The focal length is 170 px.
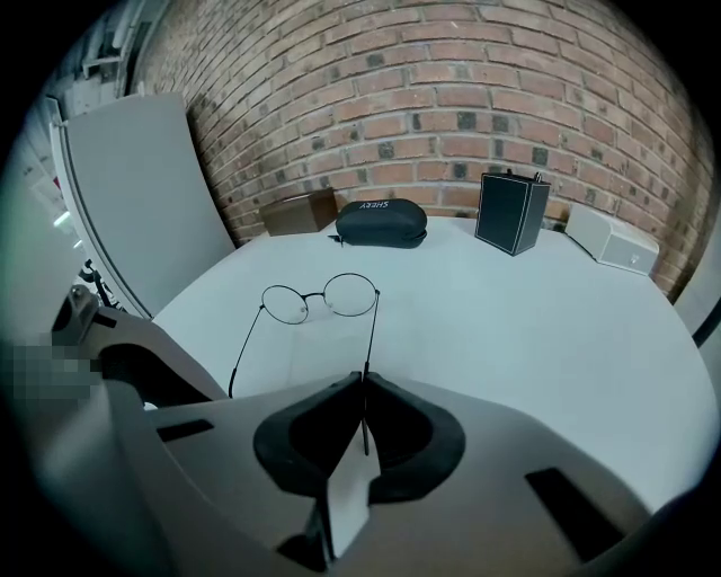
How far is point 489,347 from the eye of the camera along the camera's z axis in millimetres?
129

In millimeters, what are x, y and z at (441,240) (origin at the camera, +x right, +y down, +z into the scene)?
(141, -91, 291)

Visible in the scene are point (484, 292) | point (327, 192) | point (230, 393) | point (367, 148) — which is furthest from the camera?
point (327, 192)

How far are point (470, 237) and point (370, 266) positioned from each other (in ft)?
0.68

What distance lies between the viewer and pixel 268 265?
331 mm

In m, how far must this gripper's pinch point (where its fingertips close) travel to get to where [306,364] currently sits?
0.07

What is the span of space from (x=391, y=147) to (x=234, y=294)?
0.47m

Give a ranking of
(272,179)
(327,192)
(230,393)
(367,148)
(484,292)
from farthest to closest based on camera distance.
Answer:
(272,179) > (327,192) > (367,148) > (484,292) > (230,393)

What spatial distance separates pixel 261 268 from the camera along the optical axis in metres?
0.33

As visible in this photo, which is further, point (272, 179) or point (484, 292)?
point (272, 179)

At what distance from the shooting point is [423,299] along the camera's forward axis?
18.9 centimetres

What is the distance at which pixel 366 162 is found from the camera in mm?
380

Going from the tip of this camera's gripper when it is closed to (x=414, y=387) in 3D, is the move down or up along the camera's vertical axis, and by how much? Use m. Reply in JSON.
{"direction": "down", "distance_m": 0.028}

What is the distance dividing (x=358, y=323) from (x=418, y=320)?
6.2 centimetres

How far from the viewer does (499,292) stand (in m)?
0.17

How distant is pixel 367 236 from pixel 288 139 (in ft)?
1.43

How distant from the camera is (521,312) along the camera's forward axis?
14.6 centimetres

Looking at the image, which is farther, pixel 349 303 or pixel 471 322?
pixel 349 303

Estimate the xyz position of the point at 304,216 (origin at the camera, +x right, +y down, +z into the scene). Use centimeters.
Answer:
(-15.2, -18.9, 40.6)

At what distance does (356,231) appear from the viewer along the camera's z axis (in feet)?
0.94

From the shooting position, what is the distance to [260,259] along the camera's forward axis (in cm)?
36.5

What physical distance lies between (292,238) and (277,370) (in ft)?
1.24

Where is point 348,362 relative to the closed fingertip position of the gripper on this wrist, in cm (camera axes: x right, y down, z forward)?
(-0.7, 1.2, 3.9)

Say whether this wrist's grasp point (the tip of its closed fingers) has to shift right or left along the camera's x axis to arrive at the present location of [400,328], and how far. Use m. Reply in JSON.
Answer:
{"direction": "right", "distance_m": 0.043}

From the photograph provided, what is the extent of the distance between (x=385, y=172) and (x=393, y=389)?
465 mm

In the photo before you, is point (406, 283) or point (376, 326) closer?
point (376, 326)

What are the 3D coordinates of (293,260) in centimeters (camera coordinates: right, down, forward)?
(-14.0, -5.8, 32.2)
